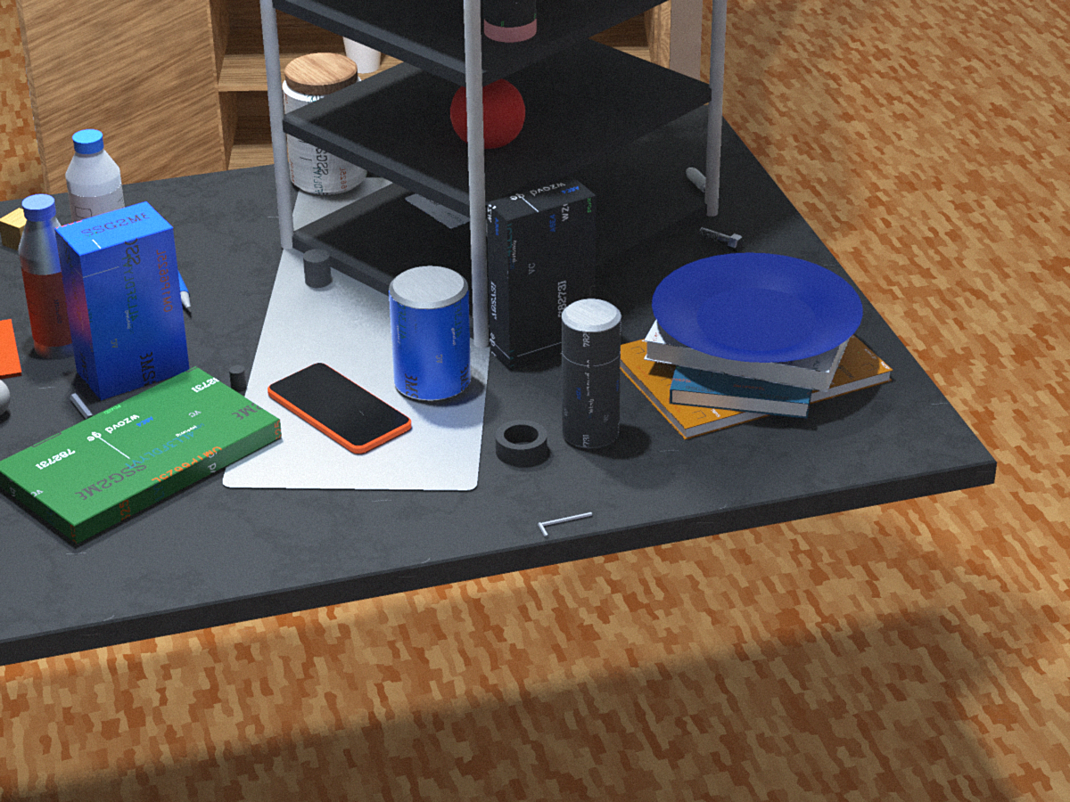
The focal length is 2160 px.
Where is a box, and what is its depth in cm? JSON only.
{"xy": [538, 268], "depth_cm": 204.4}
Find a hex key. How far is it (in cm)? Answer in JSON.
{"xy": [561, 520], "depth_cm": 188.8}
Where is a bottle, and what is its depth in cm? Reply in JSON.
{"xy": [44, 279], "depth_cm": 206.5}
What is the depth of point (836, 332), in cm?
202.1
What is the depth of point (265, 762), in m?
2.840
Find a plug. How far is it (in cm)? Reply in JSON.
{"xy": [696, 178], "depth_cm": 238.9}
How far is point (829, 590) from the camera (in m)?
3.124
